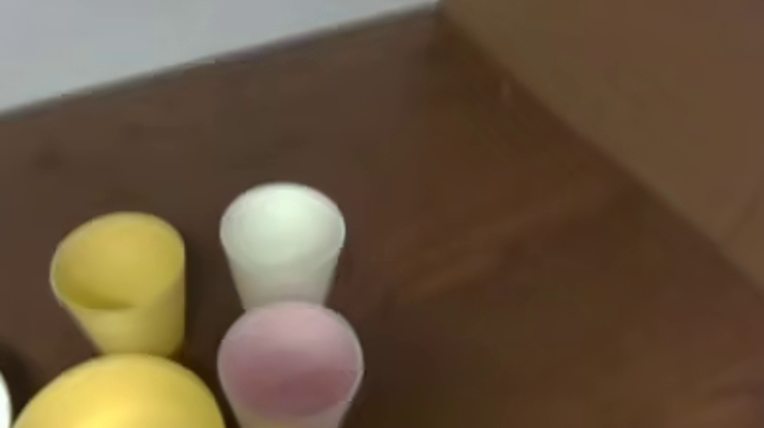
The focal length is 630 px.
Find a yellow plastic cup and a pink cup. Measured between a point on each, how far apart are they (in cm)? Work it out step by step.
Yellow plastic cup: pixel (118, 260), depth ≈ 40.1 cm
Pink cup: pixel (288, 352), depth ≈ 38.1 cm
Offset in the image plane ≈ 12.5 cm
Depth offset = 40.1 - 38.1 = 2.0 cm
Distance = √(offset in the image plane² + depth offset²) = √(12.5² + 2.0²) = 12.7 cm
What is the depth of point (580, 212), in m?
0.539
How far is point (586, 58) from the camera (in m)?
0.569
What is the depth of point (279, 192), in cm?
41.1
